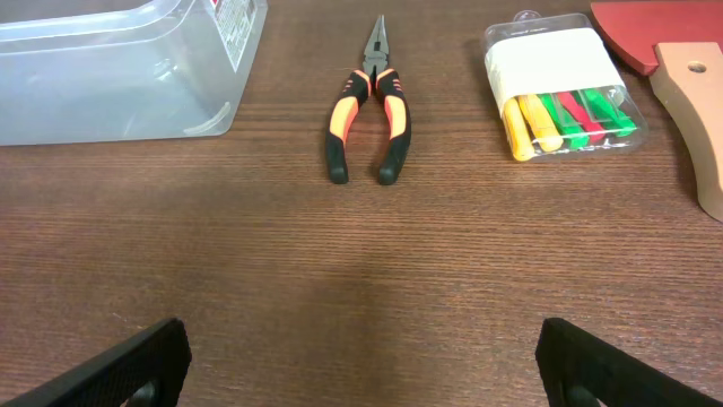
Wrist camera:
Q1. The wooden handle at (686,79) would end up on which side, left or right, if the picture were turned through 360°?
A1. right

Q2. Suppose the wooden handle at (686,79) was the goal and the gripper had been traveling to the right as the camera sees it. Has it stopped short or overshot?
A2. stopped short

Q3. Would nudging the wooden-handled orange scraper at (663,34) leftward in the camera's view give it more room from the pliers at (377,79)?
A3. no

